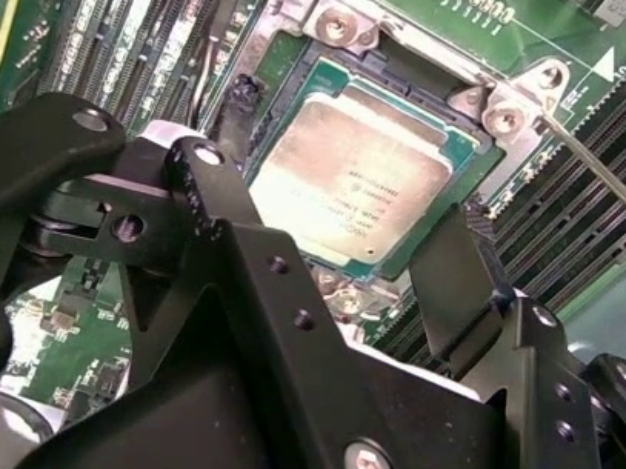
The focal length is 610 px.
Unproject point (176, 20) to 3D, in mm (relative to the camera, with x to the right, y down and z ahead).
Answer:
(-30, -48, 132)

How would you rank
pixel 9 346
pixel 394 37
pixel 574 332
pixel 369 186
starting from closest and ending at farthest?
pixel 9 346, pixel 394 37, pixel 369 186, pixel 574 332

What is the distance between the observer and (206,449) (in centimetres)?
6.4

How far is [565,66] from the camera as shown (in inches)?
5.48

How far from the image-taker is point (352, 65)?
0.136m

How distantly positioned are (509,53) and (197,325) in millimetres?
95

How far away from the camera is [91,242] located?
10.0 cm

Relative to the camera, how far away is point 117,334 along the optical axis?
201 millimetres

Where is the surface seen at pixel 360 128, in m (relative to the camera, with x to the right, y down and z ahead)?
(0.011, -0.025, 0.143)

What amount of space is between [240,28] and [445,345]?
0.083m

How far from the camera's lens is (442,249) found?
152mm

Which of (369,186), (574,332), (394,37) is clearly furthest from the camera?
(574,332)

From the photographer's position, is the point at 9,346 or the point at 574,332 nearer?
the point at 9,346

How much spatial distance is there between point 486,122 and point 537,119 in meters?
0.014

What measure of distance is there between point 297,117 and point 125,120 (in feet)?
0.141

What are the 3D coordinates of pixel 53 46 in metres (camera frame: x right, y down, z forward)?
(-0.059, -0.042, 0.134)

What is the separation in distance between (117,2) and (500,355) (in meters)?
0.107

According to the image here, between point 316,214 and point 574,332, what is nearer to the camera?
point 316,214

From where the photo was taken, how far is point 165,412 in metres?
0.065

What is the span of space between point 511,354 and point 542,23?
0.245ft

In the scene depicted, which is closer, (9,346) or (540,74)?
(9,346)

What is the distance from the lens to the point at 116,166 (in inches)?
4.22

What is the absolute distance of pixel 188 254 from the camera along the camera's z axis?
0.329 feet
